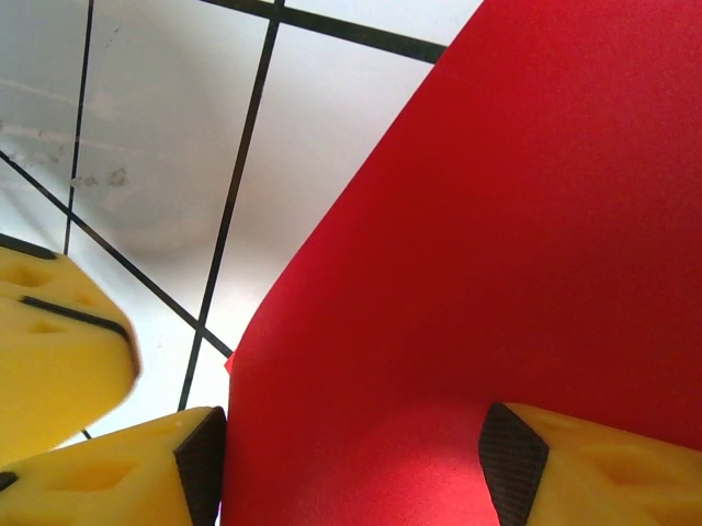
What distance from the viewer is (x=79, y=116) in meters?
0.180

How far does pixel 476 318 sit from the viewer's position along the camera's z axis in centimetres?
9.0

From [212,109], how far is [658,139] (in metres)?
0.115

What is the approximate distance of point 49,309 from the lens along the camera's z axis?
8.9cm

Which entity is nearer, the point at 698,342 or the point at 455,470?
the point at 698,342

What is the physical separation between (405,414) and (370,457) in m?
0.016

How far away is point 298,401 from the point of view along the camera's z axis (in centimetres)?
11.8

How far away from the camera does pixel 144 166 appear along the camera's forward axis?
15.6 centimetres

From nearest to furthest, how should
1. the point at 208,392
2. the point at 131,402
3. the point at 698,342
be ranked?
the point at 698,342
the point at 208,392
the point at 131,402

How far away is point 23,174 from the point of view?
21.9cm

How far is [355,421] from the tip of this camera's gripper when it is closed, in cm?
1.6

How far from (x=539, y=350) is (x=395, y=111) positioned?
5.9 cm

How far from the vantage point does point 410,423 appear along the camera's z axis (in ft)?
0.328

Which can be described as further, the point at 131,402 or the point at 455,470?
the point at 131,402

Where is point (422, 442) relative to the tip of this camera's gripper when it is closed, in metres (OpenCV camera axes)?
(0.014, 0.006, 0.006)

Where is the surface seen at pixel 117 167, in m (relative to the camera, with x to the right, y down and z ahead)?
(-0.090, -0.039, 0.167)

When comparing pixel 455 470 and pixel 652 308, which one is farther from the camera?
pixel 455 470

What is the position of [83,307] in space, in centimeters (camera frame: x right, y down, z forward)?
(-5.8, 0.9, 9.4)

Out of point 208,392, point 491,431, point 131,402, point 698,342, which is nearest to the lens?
point 698,342

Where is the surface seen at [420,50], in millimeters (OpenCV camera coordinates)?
(15, -47, 93)

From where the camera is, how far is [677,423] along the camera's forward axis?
0.239 ft

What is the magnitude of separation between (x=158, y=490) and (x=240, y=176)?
0.088 m

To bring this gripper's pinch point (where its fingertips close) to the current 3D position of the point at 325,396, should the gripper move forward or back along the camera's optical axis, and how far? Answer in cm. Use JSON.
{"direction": "forward", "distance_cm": 2.0}

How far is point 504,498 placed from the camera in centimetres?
8.7

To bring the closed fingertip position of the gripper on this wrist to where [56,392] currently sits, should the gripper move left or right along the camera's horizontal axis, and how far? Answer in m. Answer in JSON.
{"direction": "left", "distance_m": 0.058}

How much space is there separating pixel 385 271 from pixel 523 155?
39 mm

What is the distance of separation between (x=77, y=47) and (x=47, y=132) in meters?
0.046
